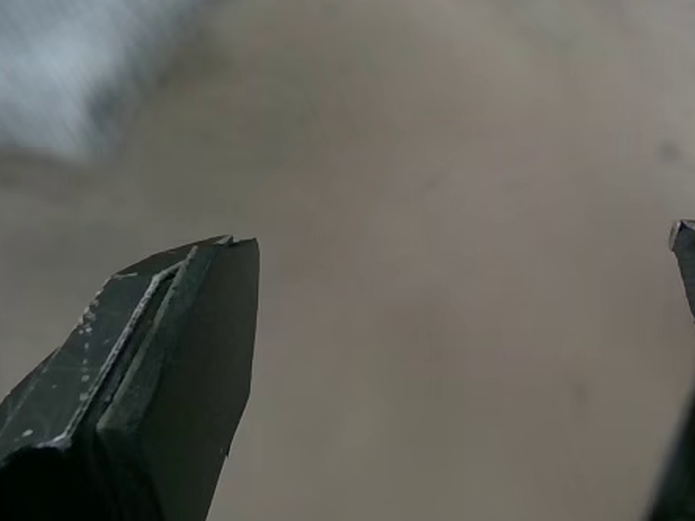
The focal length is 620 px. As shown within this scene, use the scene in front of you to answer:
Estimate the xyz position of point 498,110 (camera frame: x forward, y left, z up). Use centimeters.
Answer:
(19.9, -5.0, 5.0)

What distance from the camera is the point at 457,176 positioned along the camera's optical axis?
178mm

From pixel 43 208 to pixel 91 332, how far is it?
6.9cm

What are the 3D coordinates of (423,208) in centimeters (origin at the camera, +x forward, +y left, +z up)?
(16.8, -2.1, 1.4)

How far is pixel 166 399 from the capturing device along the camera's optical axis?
0.065m

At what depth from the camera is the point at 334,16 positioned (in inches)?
7.26

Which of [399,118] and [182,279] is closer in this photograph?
[182,279]

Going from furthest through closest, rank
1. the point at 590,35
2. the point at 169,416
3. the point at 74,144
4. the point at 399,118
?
the point at 590,35 > the point at 399,118 > the point at 74,144 > the point at 169,416

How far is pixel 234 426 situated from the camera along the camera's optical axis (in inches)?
3.46

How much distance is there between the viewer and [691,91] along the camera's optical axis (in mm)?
263

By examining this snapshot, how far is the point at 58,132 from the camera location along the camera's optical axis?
0.131 m

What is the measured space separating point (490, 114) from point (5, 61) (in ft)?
0.441

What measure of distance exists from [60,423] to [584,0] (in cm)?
27.1

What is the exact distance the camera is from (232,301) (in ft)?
0.289

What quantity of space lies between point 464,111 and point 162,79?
9.2 cm

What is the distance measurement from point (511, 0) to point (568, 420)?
16.3cm

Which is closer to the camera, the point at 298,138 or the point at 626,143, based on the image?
the point at 298,138

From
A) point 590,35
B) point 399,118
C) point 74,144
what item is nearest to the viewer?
point 74,144

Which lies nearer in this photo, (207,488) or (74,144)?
(207,488)

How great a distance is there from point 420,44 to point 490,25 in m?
0.039

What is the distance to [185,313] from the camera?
0.232 feet

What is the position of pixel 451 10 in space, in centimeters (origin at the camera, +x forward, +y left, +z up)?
(21.4, -3.7, 9.0)

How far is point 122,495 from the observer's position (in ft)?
0.201
